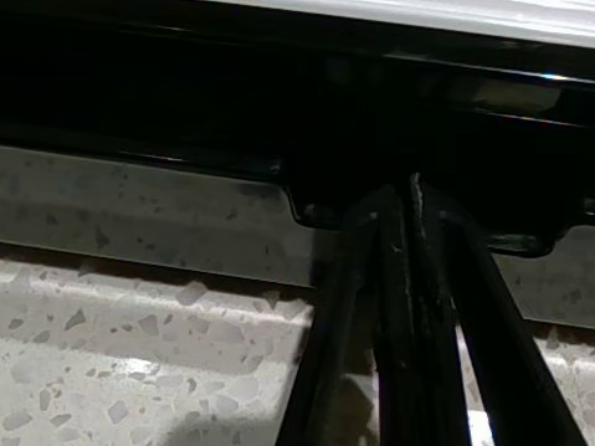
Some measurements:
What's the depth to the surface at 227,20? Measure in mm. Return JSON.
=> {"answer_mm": 123}
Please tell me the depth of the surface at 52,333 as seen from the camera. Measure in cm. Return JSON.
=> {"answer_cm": 17}
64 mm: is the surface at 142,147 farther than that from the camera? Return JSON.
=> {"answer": true}
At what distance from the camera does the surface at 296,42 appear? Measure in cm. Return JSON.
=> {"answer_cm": 12}
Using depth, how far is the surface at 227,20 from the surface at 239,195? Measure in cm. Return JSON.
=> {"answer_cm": 3}
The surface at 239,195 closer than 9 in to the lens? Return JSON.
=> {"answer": true}
